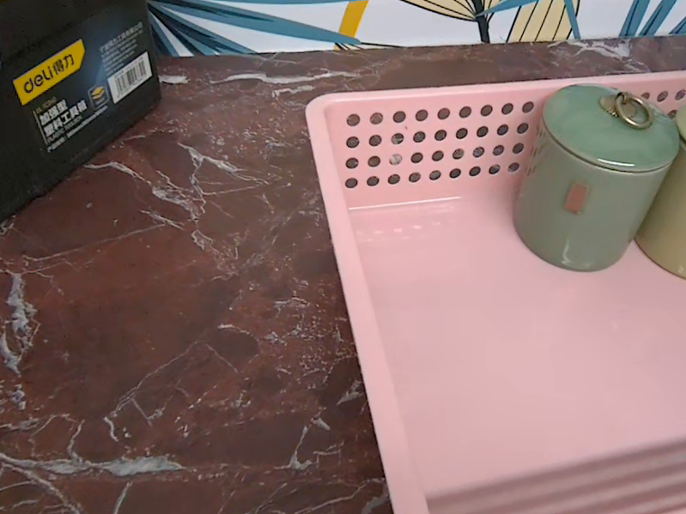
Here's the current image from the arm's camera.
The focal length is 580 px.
width across the olive canister at (x=604, y=150) (centimetres): 7
the olive canister at (x=604, y=150) end-to-end length (centimetres): 11
direct distance the pink basket at (x=586, y=404)–the olive canister at (x=604, y=150) (centimetres): 13
